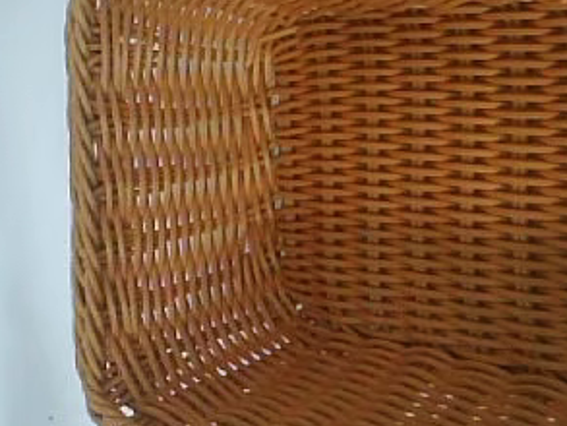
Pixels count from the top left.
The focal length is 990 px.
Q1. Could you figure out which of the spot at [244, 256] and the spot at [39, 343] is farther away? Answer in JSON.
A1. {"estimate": "spot at [39, 343]"}

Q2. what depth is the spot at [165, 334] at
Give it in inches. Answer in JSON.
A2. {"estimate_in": 15.2}

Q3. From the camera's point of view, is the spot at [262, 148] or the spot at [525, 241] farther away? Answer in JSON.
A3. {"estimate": "spot at [262, 148]"}

